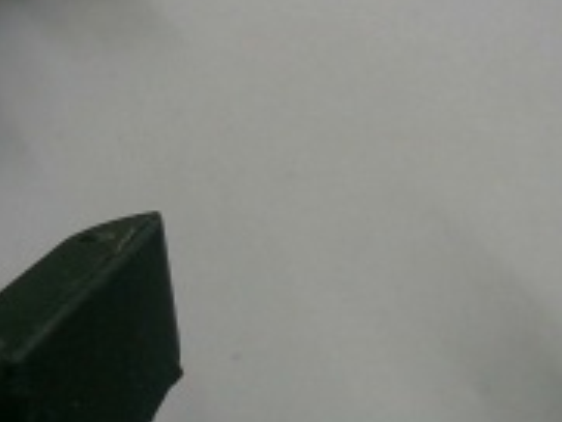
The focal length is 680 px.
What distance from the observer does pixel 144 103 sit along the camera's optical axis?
0.272 m

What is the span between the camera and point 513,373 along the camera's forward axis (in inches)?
5.83

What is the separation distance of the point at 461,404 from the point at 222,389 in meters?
0.065

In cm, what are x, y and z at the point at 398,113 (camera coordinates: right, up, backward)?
(3.8, 3.1, -21.4)

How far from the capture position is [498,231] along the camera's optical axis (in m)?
0.172

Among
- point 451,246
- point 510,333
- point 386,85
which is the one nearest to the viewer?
point 510,333

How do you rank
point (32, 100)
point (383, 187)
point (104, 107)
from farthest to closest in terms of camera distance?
point (32, 100) → point (104, 107) → point (383, 187)

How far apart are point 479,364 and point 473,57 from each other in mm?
107

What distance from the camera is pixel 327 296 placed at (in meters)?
0.184

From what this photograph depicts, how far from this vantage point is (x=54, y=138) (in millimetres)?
282

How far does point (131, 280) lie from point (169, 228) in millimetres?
134

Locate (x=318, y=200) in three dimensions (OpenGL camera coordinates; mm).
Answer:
(12, 3, -206)

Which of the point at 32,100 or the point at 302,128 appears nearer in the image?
the point at 302,128

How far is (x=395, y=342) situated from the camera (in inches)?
6.56

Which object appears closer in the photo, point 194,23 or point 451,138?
point 451,138

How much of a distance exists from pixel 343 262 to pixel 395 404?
0.046 metres

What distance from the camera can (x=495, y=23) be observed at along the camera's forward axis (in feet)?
0.720

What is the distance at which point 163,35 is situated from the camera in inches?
11.63

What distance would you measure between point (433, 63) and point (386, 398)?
0.115 metres

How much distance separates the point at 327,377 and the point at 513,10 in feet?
0.448

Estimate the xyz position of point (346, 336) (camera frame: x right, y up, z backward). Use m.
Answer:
(0.017, -0.033, -0.174)

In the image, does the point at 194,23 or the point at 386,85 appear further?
the point at 194,23

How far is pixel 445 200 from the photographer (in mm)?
186
